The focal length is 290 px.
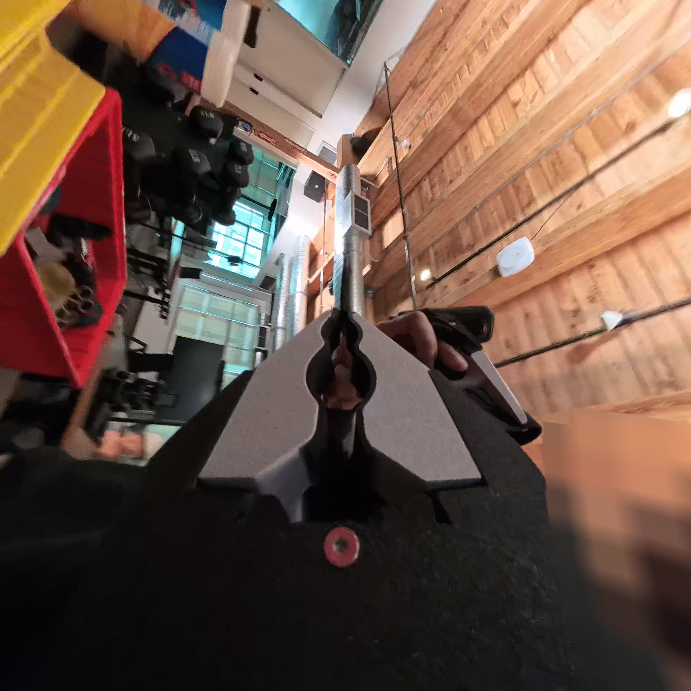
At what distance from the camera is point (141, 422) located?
2.437m

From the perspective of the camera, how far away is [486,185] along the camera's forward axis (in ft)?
9.798

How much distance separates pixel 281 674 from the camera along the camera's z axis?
37mm

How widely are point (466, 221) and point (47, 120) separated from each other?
365.6 cm

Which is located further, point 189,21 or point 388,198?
point 388,198

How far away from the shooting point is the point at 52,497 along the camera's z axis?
7.35 inches

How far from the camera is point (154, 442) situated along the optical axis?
228.3 centimetres

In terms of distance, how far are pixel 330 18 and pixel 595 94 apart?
4.523 metres

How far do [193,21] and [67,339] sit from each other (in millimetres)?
563

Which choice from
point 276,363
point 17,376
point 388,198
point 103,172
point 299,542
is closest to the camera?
point 299,542

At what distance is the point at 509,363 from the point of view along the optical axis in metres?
2.417

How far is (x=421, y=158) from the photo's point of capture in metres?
3.983

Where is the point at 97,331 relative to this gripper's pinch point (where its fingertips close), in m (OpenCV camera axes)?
(-0.511, -0.014, 0.445)

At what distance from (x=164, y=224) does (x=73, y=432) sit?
3161 mm

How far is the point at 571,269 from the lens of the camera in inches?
89.41

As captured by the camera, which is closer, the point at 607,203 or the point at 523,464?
the point at 523,464

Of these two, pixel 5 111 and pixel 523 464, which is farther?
pixel 5 111

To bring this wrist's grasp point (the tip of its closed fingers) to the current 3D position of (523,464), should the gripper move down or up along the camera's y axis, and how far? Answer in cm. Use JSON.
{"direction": "down", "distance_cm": 4.2}

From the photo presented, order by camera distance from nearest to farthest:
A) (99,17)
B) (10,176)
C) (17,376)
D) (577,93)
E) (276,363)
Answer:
(276,363) < (10,176) < (99,17) < (17,376) < (577,93)

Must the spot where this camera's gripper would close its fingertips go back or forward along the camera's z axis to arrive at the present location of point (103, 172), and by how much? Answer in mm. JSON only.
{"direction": "forward", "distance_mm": 298}

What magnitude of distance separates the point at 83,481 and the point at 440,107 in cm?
575.7

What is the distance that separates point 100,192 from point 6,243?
12.40 inches

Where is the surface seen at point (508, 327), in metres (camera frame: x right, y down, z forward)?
(1.466, -0.160, 2.611)

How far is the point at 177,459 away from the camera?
0.068 m

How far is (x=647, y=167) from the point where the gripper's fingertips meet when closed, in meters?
3.013

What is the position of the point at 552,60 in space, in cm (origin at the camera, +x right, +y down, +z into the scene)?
(204.6, -281.7, 286.4)

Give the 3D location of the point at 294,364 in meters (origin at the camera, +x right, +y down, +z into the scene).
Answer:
(-0.017, 0.006, 0.099)
